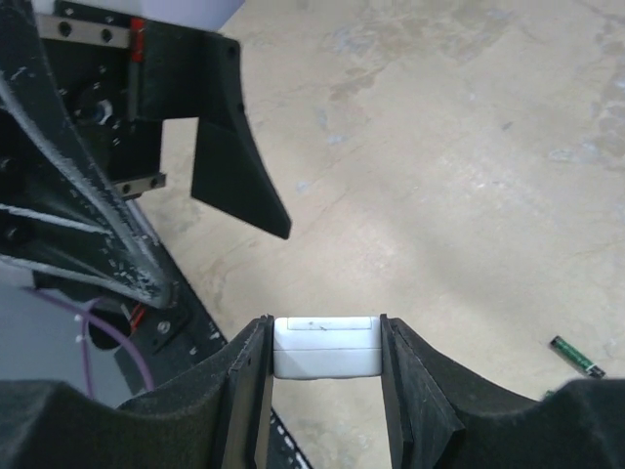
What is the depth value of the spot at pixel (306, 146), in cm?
~52.3 cm.
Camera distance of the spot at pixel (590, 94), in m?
~0.392 m.
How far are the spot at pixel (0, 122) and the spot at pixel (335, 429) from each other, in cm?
~34.9 cm.
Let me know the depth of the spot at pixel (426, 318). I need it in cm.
~39.1 cm.
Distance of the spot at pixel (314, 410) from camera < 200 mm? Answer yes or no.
No.
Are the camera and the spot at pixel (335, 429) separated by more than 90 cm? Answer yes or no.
No.
